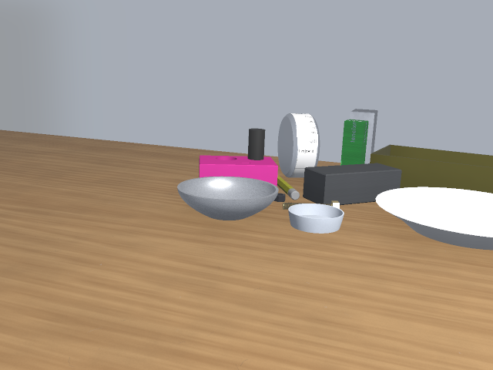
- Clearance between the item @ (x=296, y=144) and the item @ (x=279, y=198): 8.5 centimetres
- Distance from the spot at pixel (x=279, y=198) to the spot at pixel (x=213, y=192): 7.3 centimetres
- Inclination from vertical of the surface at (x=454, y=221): 90 deg
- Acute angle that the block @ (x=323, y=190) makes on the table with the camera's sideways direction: 25 deg
